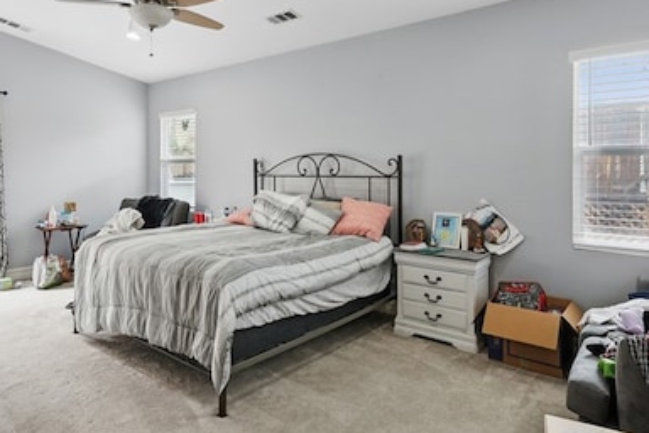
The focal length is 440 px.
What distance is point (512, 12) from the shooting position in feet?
11.9

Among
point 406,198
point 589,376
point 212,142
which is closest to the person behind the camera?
point 589,376

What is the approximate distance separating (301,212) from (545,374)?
228 centimetres

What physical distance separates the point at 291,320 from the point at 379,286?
1.19 metres

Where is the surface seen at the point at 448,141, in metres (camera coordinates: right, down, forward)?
(1.09, -0.69, 4.02)

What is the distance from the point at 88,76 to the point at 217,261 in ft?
15.4

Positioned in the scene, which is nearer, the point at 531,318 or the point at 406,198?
the point at 531,318

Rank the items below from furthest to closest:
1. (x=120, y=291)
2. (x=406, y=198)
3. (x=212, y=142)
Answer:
(x=212, y=142)
(x=406, y=198)
(x=120, y=291)

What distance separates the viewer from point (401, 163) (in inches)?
169

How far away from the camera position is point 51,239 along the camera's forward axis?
5645 millimetres

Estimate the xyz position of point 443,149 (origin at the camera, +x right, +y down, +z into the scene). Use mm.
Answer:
(1048, -622, 4051)

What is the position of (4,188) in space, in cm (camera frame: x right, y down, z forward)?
(-394, -35, 504)

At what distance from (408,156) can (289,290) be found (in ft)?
6.58

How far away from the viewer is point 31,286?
5.13m

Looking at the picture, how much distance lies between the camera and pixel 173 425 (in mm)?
2398

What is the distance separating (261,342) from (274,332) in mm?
124

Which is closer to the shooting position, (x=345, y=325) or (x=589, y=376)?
(x=589, y=376)

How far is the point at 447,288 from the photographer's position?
3.61m

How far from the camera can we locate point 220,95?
5.68 meters

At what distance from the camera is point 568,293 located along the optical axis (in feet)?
11.8

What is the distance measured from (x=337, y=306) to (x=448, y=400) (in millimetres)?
954

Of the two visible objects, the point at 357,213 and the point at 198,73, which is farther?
the point at 198,73

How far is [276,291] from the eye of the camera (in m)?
2.79
